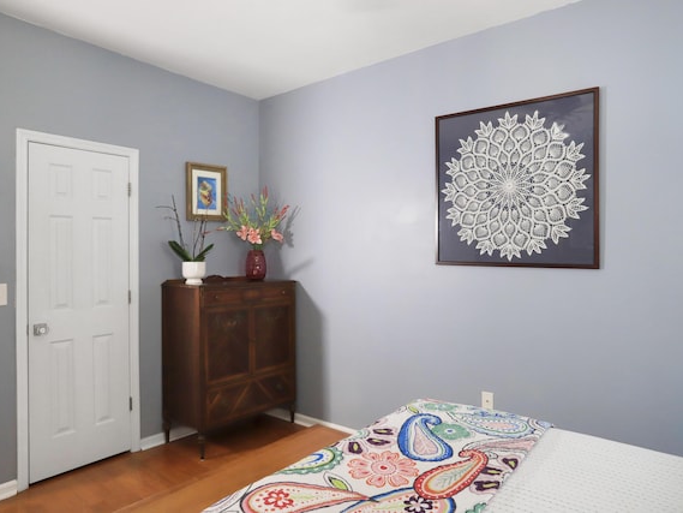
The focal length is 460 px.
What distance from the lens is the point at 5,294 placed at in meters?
2.46

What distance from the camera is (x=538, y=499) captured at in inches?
48.6

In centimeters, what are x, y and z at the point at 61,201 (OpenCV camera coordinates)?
(-163, -32, 267)

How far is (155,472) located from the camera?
274cm

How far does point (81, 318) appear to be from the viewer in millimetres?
2760

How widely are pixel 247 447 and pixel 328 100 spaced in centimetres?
253

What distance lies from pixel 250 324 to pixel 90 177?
137 centimetres

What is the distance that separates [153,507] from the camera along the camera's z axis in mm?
1978

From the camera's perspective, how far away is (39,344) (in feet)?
8.49

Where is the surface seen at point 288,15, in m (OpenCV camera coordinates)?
(-0.29, -1.30, 2.47)

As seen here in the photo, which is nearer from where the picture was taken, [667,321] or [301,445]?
[667,321]

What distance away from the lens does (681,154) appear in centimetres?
208

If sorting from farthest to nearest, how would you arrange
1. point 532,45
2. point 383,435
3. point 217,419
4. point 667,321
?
point 217,419
point 532,45
point 667,321
point 383,435

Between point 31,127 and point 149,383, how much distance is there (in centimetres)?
173

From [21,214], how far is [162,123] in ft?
3.57

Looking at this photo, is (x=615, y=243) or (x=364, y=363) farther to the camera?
(x=364, y=363)

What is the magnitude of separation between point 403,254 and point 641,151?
140 centimetres

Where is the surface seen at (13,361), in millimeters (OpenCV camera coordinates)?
(-1783, 568, 2493)

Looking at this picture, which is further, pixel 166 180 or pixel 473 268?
pixel 166 180

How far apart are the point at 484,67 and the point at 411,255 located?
119 centimetres

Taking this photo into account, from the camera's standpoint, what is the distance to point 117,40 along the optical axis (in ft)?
9.02

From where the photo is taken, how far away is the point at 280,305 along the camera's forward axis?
3419 mm

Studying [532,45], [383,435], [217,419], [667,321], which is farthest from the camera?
[217,419]
